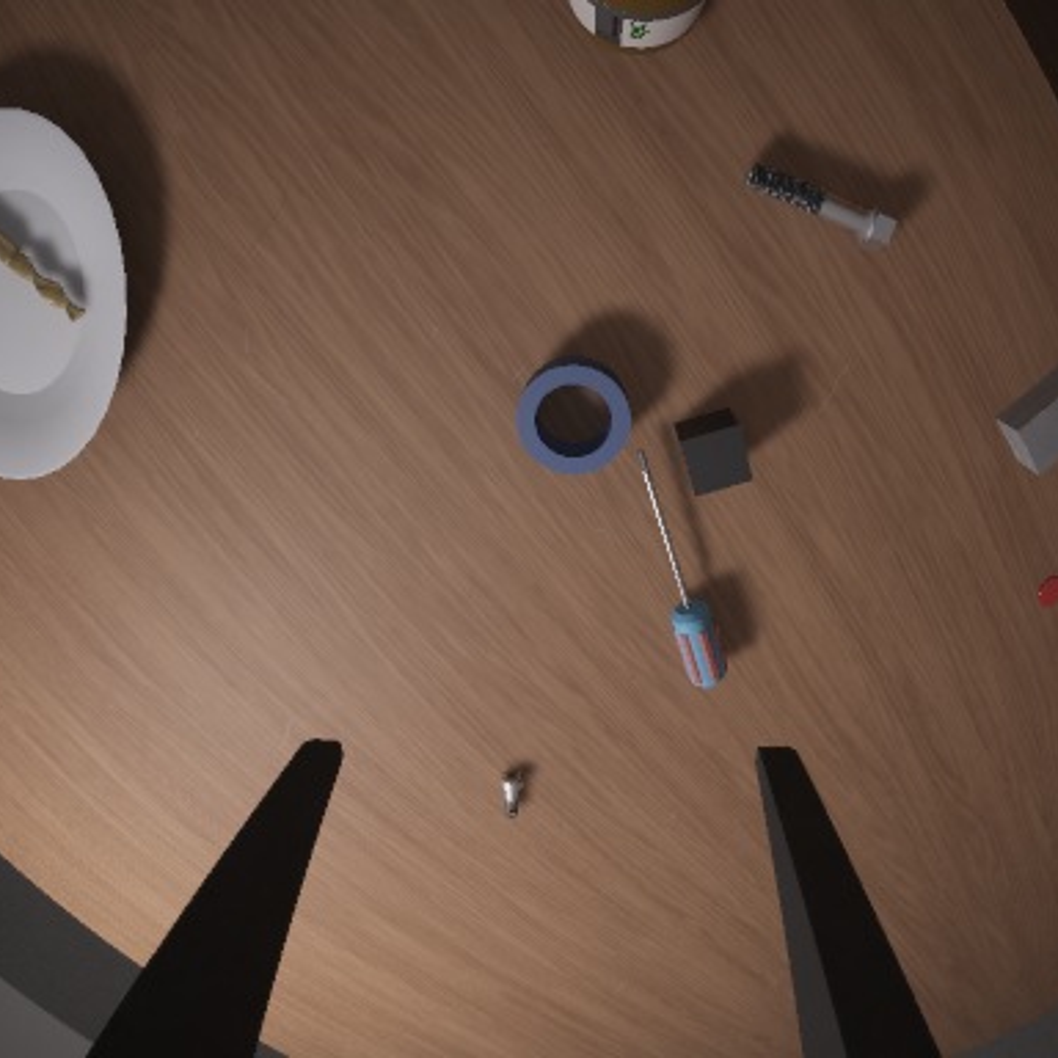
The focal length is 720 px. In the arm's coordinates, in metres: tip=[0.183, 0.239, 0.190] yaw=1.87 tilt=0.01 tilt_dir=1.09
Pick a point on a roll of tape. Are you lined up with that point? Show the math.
Roll of tape: at (563, 450)
Where the gripper would land: (577, 417)
Error right in the image ≈ -0.006 m
Error up in the image ≈ -0.012 m
Image right, in the arm's axes = (cos(yaw), sin(yaw)) = (cos(1.87), sin(1.87)) = (-0.295, 0.956)
Image up, in the arm's axes = (-sin(yaw), cos(yaw)) = (-0.956, -0.295)
Move = error right × image right + error up × image up = -0.006 × (-0.295, 0.956) + (-0.012) × (-0.956, -0.295) = (0.013, -0.002) m
New position = tip + move = (0.183, 0.239) + (0.013, -0.002) = (0.196, 0.237) m
Length of the move = √(0.013² + (-0.002)²) = 0.013 m
Lined up (within 0.02 m)? 0.013 < 0.02, so yes
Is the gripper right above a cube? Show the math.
Cube: at (714, 450)
Where the gripper would land: (577, 417)
Error right in the image ≈ 0.058 m
Error up in the image ≈ -0.006 m
Image right, in the arm's axes = (cos(yaw), sin(yaw)) = (cos(1.87), sin(1.87)) = (-0.295, 0.956)
Image up, in the arm's axes = (-sin(yaw), cos(yaw)) = (-0.956, -0.295)
Move = error right × image right + error up × image up = 0.058 × (-0.295, 0.956) + (-0.006) × (-0.956, -0.295) = (-0.011, 0.057) m
New position = tip + move = (0.183, 0.239) + (-0.011, 0.057) = (0.172, 0.296) m
Length of the move = √((-0.011)² + 0.057²) = 0.058 m
Lined up (within 0.02 m)? 0.058 ≥ 0.02, so no
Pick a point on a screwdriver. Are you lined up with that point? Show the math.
Screwdriver: at (690, 613)
Where the gripper would land: (577, 417)
Error right in the image ≈ 0.052 m
Error up in the image ≈ -0.091 m
Image right, in the arm's axes = (cos(yaw), sin(yaw)) = (cos(1.87), sin(1.87)) = (-0.295, 0.956)
Image up, in the arm's axes = (-sin(yaw), cos(yaw)) = (-0.956, -0.295)
Move = error right × image right + error up × image up = 0.052 × (-0.295, 0.956) + (-0.091) × (-0.956, -0.295) = (0.072, 0.077) m
New position = tip + move = (0.183, 0.239) + (0.072, 0.077) = (0.255, 0.316) m
Length of the move = √(0.072² + 0.077²) = 0.105 m
Lined up (within 0.02 m)? 0.105 ≥ 0.02, so no
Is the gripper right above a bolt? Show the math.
Bolt: at (827, 208)
Where the gripper would land: (577, 417)
Error right in the image ≈ 0.101 m
Error up in the image ≈ 0.094 m
Image right, in the arm's axes = (cos(yaw), sin(yaw)) = (cos(1.87), sin(1.87)) = (-0.295, 0.956)
Image up, in the arm's axes = (-sin(yaw), cos(yaw)) = (-0.956, -0.295)
Move = error right × image right + error up × image up = 0.101 × (-0.295, 0.956) + 0.094 × (-0.956, -0.295) = (-0.120, 0.069) m
New position = tip + move = (0.183, 0.239) + (-0.120, 0.069) = (0.063, 0.308) m
Length of the move = √((-0.120)² + 0.069²) = 0.138 m
Lined up (within 0.02 m)? 0.138 ≥ 0.02, so no
